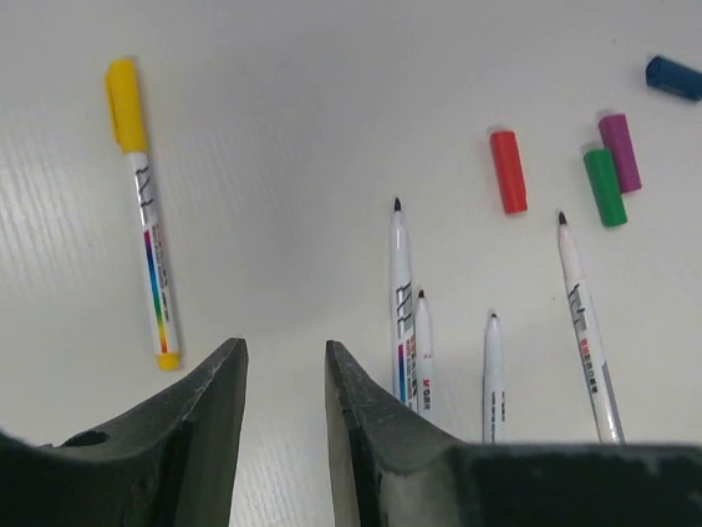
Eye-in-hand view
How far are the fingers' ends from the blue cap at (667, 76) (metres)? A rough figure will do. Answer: Approx. 0.26 m
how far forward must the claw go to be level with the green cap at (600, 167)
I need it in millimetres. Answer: Approx. 132 mm
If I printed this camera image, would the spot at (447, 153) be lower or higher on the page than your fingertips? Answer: Higher
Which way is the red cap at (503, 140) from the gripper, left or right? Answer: Right
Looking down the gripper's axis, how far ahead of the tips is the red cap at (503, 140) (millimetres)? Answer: Approx. 135 mm
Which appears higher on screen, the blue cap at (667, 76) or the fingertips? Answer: The blue cap at (667, 76)
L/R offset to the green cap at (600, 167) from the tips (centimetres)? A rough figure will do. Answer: 15 cm right
